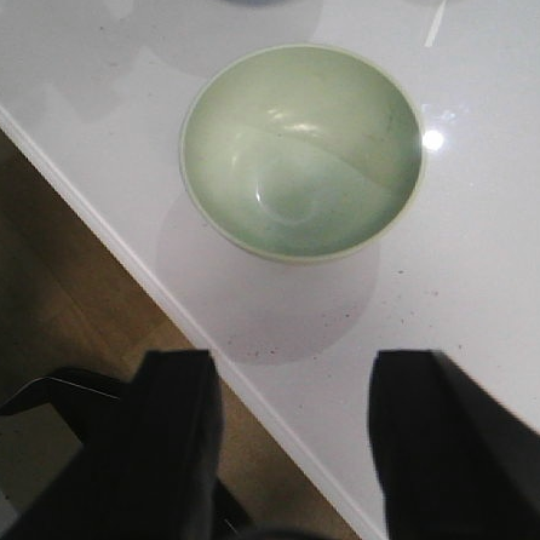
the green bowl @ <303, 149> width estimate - 12.9 centimetres
